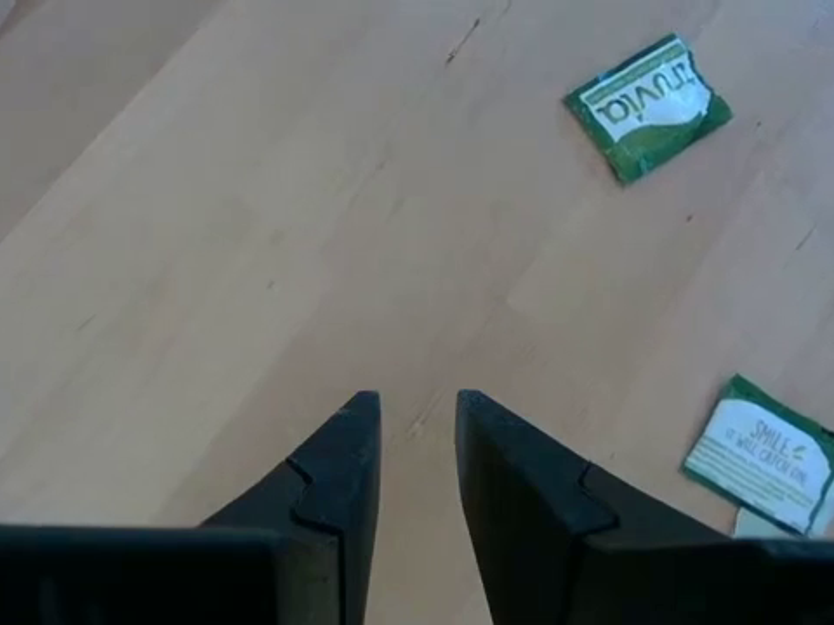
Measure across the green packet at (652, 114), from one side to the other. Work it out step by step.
Actual span ≈ 3.8 cm
Opposite edges: (620, 64), (677, 153)
Span in pixels = √((677 - 620)² + (153 - 64)²) = 106 px
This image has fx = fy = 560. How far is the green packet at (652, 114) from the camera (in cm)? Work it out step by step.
Distance = focal length × actual span / span in pixels = 560 × 3.8 / 106 = 20.1 cm
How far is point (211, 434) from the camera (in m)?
0.176
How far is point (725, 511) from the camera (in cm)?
18.7
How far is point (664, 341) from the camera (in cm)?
19.2
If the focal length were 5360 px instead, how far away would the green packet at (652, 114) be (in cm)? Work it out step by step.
Distance = focal length × actual span / span in pixels = 5360 × 3.8 / 106 = 192.2 cm
